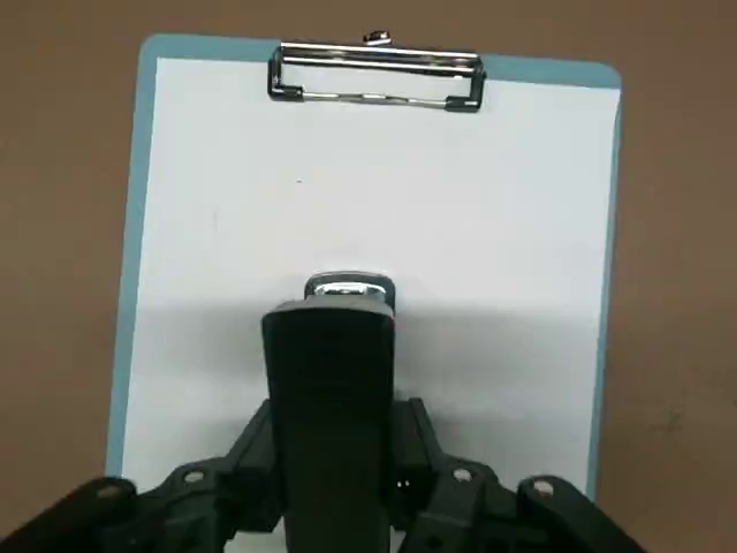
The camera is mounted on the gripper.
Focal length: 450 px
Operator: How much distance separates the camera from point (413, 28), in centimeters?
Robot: It's roughly 20.4 cm from the lens.
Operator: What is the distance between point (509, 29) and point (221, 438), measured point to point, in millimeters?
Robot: ~229 mm
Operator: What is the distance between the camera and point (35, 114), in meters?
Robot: Depth: 0.206 m.
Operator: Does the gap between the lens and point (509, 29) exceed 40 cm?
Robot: No
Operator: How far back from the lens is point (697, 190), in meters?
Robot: Depth: 0.202 m.
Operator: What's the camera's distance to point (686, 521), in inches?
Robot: 7.9 in, roughly.
